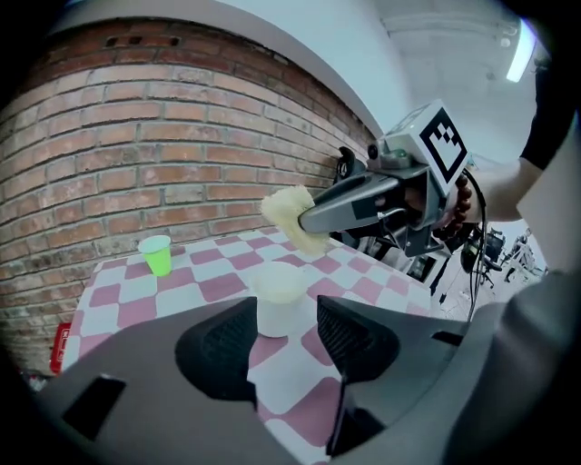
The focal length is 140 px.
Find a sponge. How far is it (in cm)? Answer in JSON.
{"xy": [292, 213], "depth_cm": 14.9}
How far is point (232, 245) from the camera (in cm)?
42.3
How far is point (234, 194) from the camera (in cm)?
44.6
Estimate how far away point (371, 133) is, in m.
0.963
